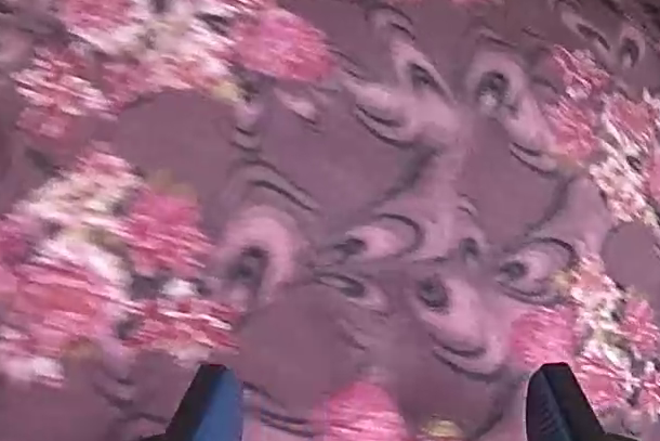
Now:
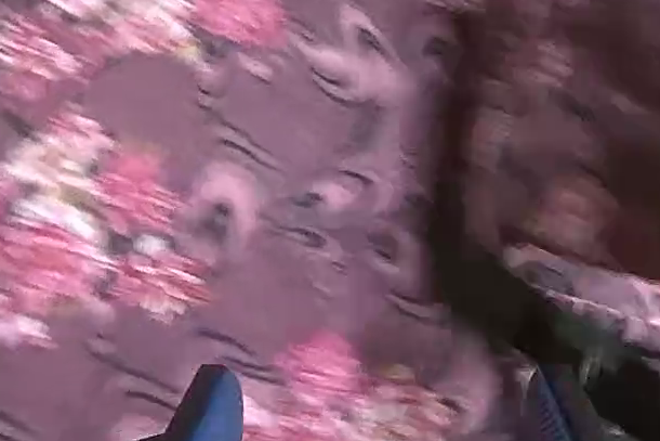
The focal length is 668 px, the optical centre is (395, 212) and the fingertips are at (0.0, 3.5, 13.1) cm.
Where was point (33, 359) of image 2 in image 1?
[47, 400]
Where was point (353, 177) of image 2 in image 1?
[400, 221]
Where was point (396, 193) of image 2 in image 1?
[446, 238]
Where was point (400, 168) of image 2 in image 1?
[453, 212]
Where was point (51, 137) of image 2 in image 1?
[77, 175]
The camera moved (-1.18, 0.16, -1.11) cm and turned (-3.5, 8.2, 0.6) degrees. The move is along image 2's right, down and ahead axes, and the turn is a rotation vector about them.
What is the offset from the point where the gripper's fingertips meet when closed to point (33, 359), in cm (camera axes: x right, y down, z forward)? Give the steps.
Match in image 1: (47, 400)
Lens distortion: significant, but it mostly cancels in the depth
Corrected for the turn = (47, 400) rotated by (3.5, -8.2, -0.6) degrees = (-76, 376)
Disparity in x = -76 - 33 = -109 px
Pixels from centre = -76 - 395 = -471 px
Depth = (focal length * move right - pixels from centre * move ahead) / disparity = (668 * (-1.18) - (-471) * (-1.11)) / (-109) = (-788.24 - 522.81) / (-109) = -1311.05 / (-109) = 12.0 cm
Right of the camera ~ -7.4 cm
Down from the camera ~ 3.0 cm
From the fingertips = (right, down, depth) - fingertips = (-7.4, 3.0, 12.0) - (0.0, 3.5, 13.1) = (-7.4, -0.5, -1.1) cm
Between the fingers? no
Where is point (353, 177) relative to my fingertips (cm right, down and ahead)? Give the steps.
Match in image 1: (400, 221)
Lens distortion: small
Corrected for the turn = (400, 221) rotated by (3.5, -8.2, -0.6) degrees = (304, 180)
Disparity in x = 304 - 353 = -49 px
Pixels from centre = 304 - 395 = -91 px
Depth = (focal length * move right - pixels from centre * move ahead) / disparity = (668 * (-1.18) - (-91) * (-1.11)) / (-49) = (-788.24 - 101.01) / (-49) = -889.25 / (-49) = 18.1 cm
Right of the camera = (x - centre x) * depth / focal length = (353 - 395) * 18.1 / 668 = -1.1 cm
Down from the camera = (y - centre y) * depth / focal length = (177 - 212) * 18.1 / 668 = -0.9 cm
From the fingertips = (right, down, depth) - fingertips = (-1.1, -0.9, 18.1) - (0.0, 3.5, 13.1) = (-1.1, -4.4, 5.0) cm
Between the fingers? no
